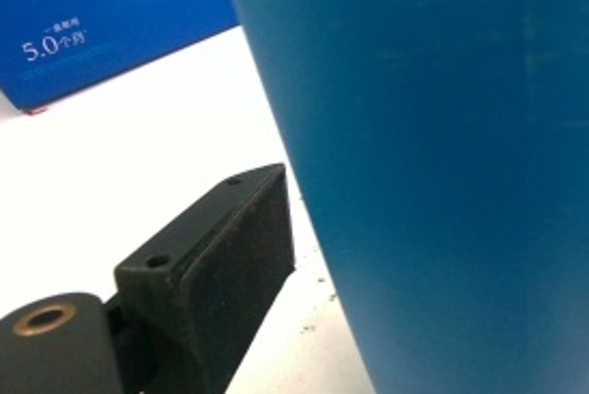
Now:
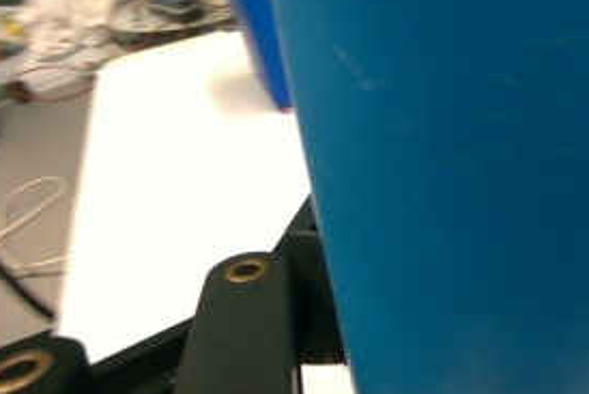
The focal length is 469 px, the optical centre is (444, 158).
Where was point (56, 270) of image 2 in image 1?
out of view
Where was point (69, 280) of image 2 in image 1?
out of view
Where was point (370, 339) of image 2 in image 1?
on the gripper
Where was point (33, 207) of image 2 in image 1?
out of view
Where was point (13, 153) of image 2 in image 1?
out of view
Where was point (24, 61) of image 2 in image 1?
out of view
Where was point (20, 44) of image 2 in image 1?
out of view
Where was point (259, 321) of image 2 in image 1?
on the gripper
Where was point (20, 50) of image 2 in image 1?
out of view
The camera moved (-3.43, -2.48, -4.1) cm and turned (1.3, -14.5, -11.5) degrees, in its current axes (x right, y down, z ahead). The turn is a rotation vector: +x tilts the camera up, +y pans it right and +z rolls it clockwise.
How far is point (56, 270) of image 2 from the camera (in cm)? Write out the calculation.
Same point in image 1: out of view, so can't triangulate
Depth by eye: about 129.2 cm
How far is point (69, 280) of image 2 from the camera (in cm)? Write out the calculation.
Same point in image 1: out of view, so can't triangulate
Depth by eye: about 24.5 cm
